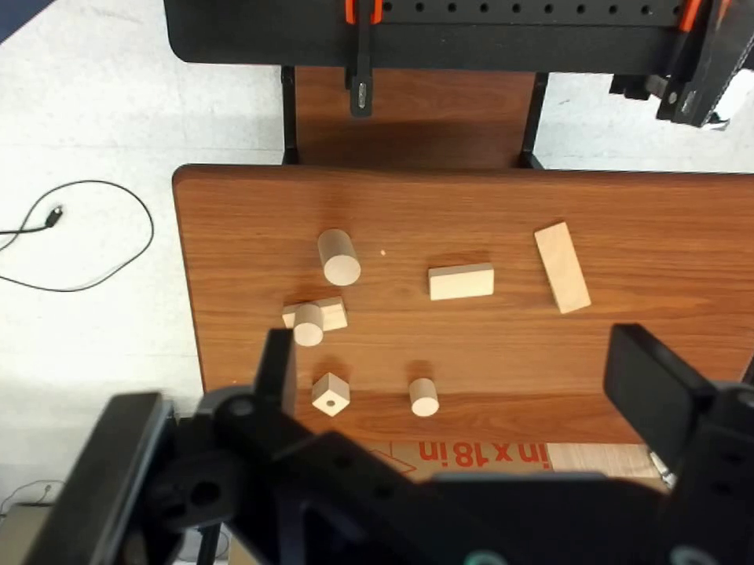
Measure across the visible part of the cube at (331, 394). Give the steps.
Real span ≈ 4.3 cm
Edges: (314, 384), (348, 405)
Span in pixels = √((348 − 314)² + (405 − 384)²) = 40 px
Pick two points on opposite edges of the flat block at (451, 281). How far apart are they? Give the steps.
Real span ≈ 6.1 cm
Edges: (429, 284), (493, 278)
Span in pixels = √((493 − 429)² + (284 − 278)²) = 64 px
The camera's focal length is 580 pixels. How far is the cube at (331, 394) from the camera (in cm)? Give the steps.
Distance = focal length × real span ÷ span in pixels = 580 × 4.3 ÷ 40 = 62.4 cm
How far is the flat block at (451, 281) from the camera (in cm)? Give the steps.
Distance = focal length × real span ÷ span in pixels = 580 × 6.1 ÷ 64 = 55.3 cm
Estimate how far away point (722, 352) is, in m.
0.627
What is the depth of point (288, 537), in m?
0.097
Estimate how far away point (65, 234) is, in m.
1.393
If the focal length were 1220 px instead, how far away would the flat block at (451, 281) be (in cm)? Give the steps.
Distance = focal length × real span ÷ span in pixels = 1220 × 6.1 ÷ 64 = 116.3 cm
